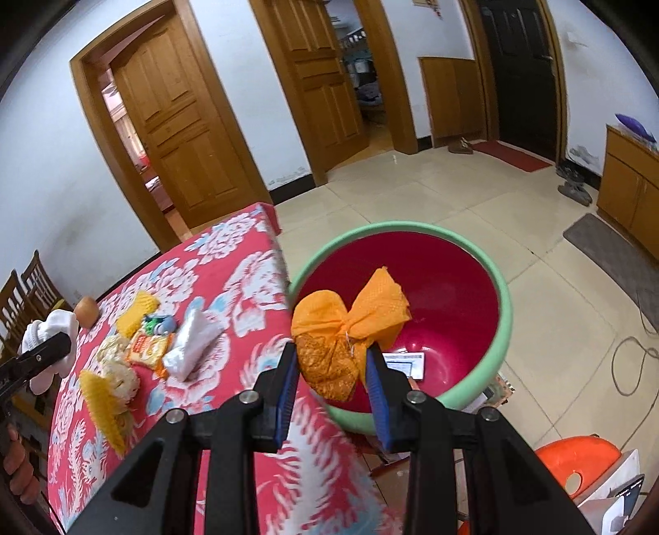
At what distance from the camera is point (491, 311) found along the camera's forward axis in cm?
21.5

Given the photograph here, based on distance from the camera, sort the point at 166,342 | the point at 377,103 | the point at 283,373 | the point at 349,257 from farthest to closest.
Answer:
the point at 377,103, the point at 349,257, the point at 166,342, the point at 283,373

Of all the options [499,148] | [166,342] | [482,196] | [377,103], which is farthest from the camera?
[377,103]

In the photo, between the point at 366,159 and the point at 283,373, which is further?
the point at 366,159

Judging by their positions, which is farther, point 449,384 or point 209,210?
point 209,210

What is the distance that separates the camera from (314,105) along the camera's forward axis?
170.5cm

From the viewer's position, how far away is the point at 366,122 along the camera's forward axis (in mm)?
3005

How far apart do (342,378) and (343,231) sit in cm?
125.9

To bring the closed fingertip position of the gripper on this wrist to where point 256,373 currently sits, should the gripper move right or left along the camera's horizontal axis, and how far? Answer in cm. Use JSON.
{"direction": "left", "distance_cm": 6.2}

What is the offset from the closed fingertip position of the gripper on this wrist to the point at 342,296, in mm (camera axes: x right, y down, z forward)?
(16, -23, 226)

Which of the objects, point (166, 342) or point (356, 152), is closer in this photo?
point (166, 342)

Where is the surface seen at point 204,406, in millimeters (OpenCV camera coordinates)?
(-108, 104, 180)

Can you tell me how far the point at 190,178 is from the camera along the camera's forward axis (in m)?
1.754

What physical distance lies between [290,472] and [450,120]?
8.455 feet

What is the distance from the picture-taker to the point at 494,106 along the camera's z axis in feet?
5.339

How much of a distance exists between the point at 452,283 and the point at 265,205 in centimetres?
37.3

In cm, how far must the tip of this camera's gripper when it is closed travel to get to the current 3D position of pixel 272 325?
11.0

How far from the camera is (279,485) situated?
0.124 meters

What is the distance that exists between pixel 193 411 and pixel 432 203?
1430 mm

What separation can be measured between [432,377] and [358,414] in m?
0.276

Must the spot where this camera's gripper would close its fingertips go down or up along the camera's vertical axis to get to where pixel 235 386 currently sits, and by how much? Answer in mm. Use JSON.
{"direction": "down", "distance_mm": 47}

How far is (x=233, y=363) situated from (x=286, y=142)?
1.748m

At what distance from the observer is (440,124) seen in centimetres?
178.4

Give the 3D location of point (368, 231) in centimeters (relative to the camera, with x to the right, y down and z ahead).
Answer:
(4.9, -7.0, 31.7)

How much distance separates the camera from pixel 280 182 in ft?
5.719

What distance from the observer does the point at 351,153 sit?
2212mm

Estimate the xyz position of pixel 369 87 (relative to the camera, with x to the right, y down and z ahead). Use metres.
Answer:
(0.629, -3.190, 3.095)
